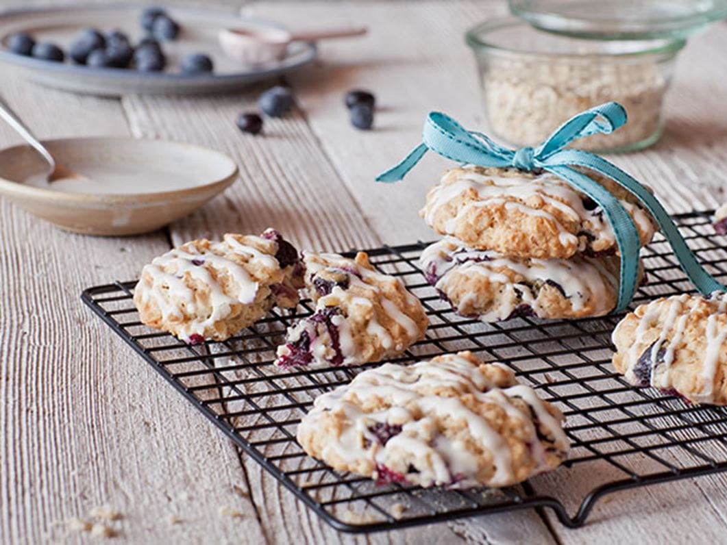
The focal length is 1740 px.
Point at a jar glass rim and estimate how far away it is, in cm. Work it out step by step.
Pixel: (508, 22)
Opposite edges: (466, 34), (683, 46)
Size in pixels = sqrt((683 - 466)**2 + (46 - 34)**2) = 217 px
Physical size ~ 10.8 cm
Distance from the camera = focal length * physical size / size in pixels = 1740 * 10.8 / 217 = 86.6 cm
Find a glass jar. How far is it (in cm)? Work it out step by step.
Pixel: (569, 82)
Opposite edges: (479, 72), (664, 93)
Size in pixels = sqrt((664 - 479)**2 + (93 - 72)**2) = 186 px
Physical size ~ 9.0 cm
Distance from the camera = focal length * physical size / size in pixels = 1740 * 9.0 / 186 = 84.2 cm
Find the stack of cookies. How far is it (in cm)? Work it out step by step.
Pixel: (523, 244)
Opposite edges: (427, 223), (641, 272)
Size in pixels = sqrt((641 - 427)**2 + (272 - 223)**2) = 220 px
Physical size ~ 7.9 cm
Distance from the camera = focal length * physical size / size in pixels = 1740 * 7.9 / 220 = 62.5 cm
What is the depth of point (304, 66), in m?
0.980
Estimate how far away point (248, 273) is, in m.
0.614
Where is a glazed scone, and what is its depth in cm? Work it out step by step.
Pixel: (436, 426)
Opposite edges: (301, 420), (562, 428)
Size in pixels = sqrt((562 - 301)**2 + (428 - 420)**2) = 261 px
Physical size ~ 7.9 cm
Distance from the camera = focal length * physical size / size in pixels = 1740 * 7.9 / 261 = 52.7 cm
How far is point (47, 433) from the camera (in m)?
0.566
